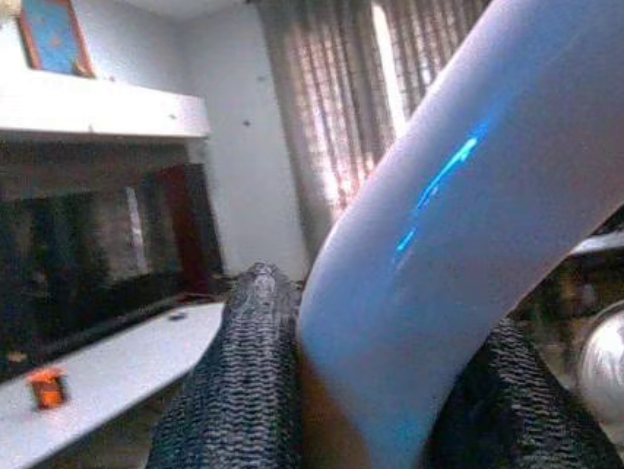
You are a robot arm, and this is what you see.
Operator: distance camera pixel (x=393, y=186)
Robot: 67 millimetres.
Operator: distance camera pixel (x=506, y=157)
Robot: 62 millimetres.
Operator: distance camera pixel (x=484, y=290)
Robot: 65 millimetres.
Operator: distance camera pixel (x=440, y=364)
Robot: 68 millimetres.
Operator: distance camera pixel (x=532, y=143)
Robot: 61 millimetres.
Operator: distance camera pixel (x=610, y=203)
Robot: 67 millimetres.
